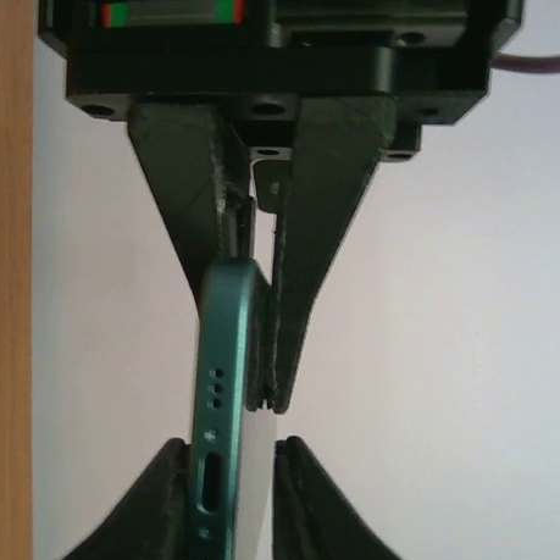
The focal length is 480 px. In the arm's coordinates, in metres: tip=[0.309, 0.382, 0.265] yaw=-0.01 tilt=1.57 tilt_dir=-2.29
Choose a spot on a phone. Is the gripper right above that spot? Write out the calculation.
Phone: at (234, 432)
Spot straight below the gripper: (235, 453)
Gap right in the picture ≈ 0.020 m
Gap up in the picture ≈ -0.002 m
Picture right, in the arm's axes = (cos(yaw), sin(yaw)) = (cos(-0.01), sin(-0.01)) = (1.000, -0.010)
Picture up, in the arm's axes = (-sin(yaw), cos(yaw)) = (0.010, 1.000)
Move = gap right * picture right + gap up * picture up = 0.020 * (1.000, -0.010) + (-0.002) * (0.010, 1.000) = (0.020, -0.002) m
Target = tip + move = (0.309, 0.382) + (0.020, -0.002) = (0.329, 0.380) m
Length of the move = sqrt(0.020^2 + (-0.002)^2) = 0.02010 m
Lined up (within 0.02 m)? 0.02010 >= 0.02, so no
